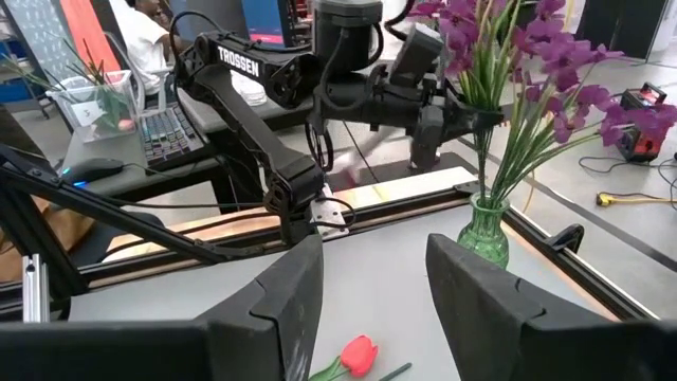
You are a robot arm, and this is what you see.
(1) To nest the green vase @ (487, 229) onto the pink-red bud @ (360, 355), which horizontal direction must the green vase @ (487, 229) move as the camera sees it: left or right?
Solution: left
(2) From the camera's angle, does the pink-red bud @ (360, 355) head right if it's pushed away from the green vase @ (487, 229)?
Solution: no
